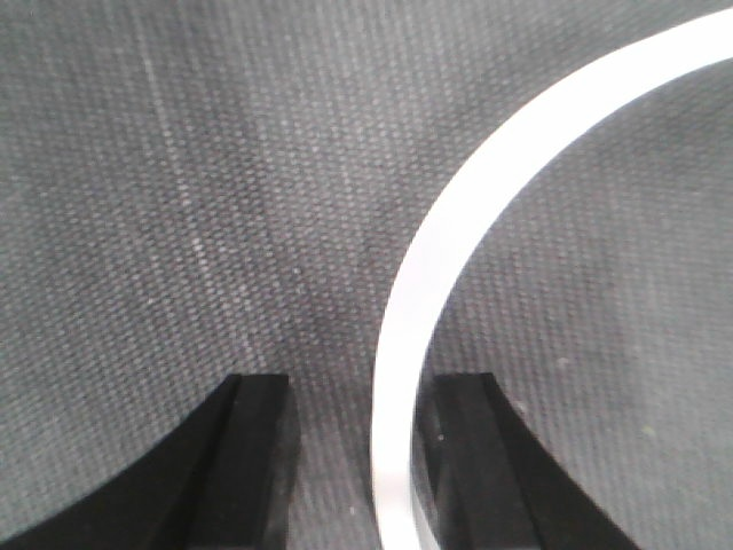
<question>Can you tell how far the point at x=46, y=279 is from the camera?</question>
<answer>4.9 in</answer>
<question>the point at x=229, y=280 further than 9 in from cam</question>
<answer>No</answer>
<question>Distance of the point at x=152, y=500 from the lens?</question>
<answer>2.8 in</answer>
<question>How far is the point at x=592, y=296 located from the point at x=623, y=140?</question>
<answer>1.3 in</answer>
